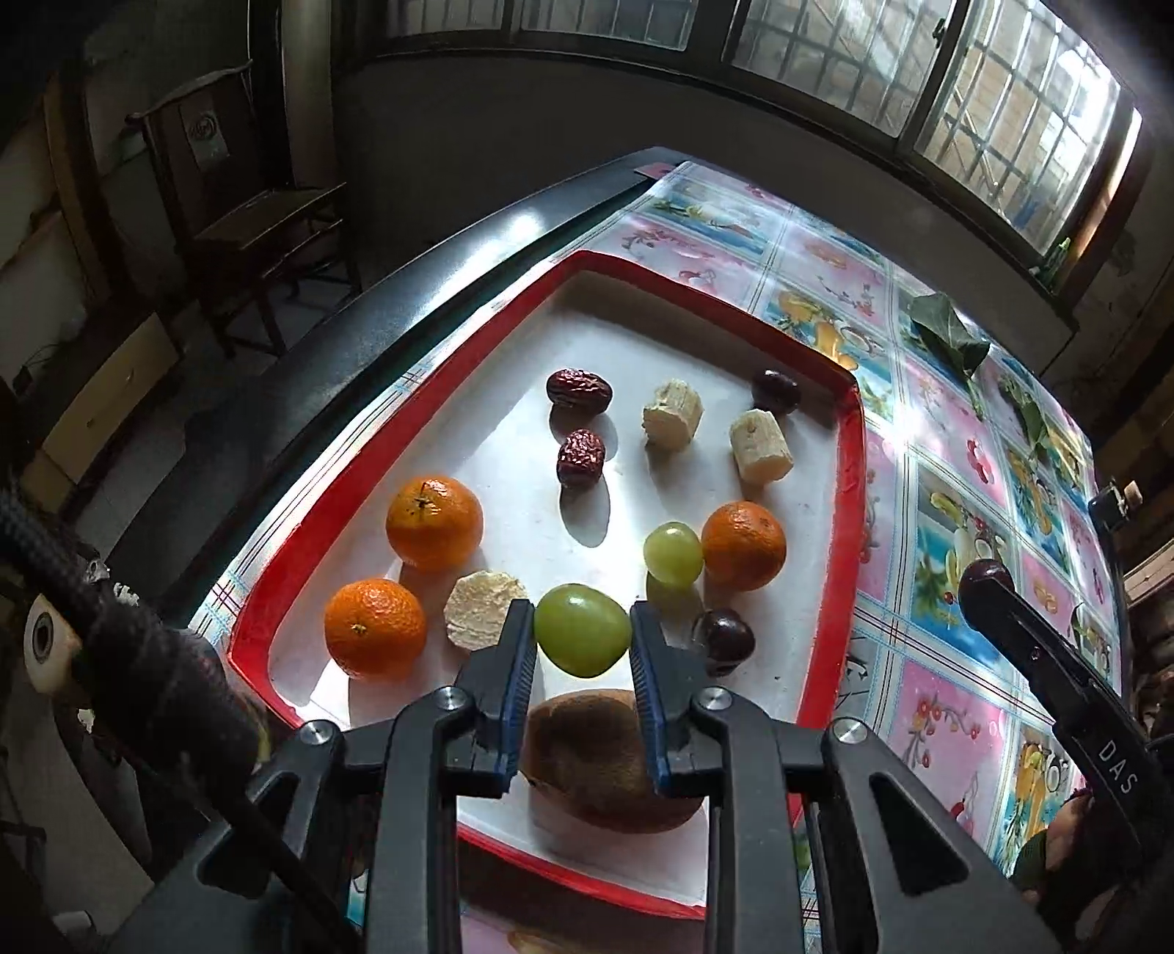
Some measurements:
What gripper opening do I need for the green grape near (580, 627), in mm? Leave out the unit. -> 25
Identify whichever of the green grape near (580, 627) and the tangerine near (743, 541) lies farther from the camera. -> tangerine
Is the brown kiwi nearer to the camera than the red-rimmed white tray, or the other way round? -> brown kiwi
